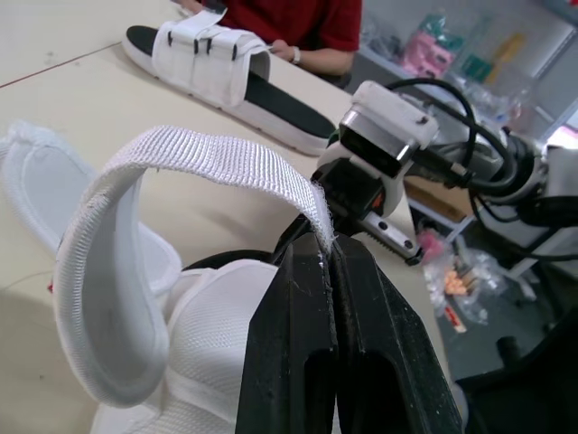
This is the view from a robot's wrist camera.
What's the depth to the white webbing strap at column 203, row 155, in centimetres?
7.2 cm
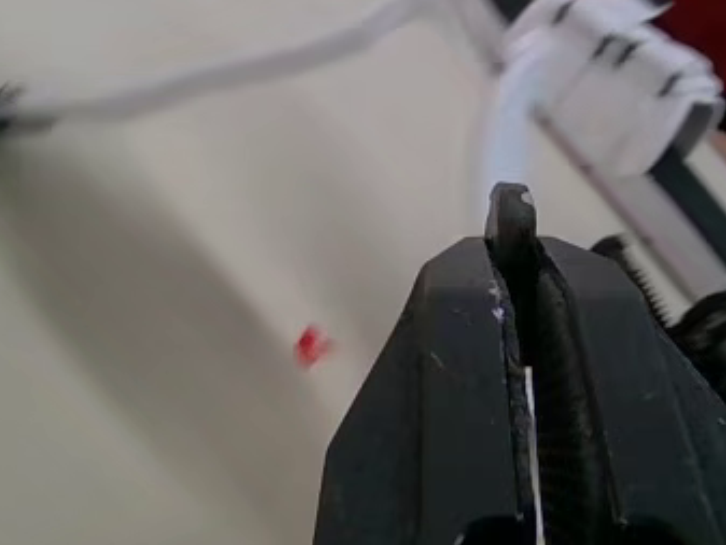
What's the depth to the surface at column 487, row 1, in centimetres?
44.9 cm
